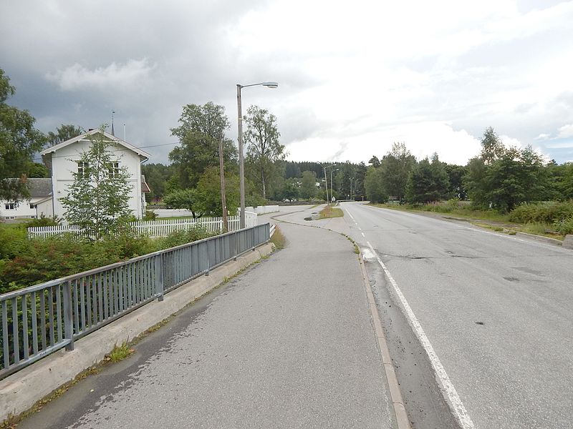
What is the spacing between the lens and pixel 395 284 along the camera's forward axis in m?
9.02

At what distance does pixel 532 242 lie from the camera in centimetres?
1641

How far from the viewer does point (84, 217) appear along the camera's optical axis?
10.3 m

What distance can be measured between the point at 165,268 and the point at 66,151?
30205 mm

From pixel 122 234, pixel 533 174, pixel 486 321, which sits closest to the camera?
pixel 486 321

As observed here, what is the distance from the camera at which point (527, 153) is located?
104 feet

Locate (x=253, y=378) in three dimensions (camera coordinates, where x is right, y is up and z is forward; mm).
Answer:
(-346, -1709, 4035)

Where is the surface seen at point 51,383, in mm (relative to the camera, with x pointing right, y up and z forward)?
(-2273, -1642, 3762)

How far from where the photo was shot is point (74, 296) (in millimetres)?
4438

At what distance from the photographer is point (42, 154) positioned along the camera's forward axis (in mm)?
30625

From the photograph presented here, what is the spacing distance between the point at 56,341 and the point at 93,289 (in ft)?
2.24

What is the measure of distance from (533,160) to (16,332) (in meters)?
36.2

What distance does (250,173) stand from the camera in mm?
67125

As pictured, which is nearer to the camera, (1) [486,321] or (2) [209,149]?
(1) [486,321]

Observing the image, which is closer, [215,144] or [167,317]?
[167,317]

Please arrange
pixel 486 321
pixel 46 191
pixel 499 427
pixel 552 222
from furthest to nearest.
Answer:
pixel 46 191 > pixel 552 222 > pixel 486 321 > pixel 499 427

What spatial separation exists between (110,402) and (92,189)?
8.00m

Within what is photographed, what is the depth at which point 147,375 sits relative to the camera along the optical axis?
166 inches

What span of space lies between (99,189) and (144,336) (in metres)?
6.21

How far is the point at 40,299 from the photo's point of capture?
151 inches

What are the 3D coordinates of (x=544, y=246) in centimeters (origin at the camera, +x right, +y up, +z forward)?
(993, -123, 1493)

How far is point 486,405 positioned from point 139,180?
111 ft

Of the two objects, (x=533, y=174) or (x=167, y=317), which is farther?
(x=533, y=174)
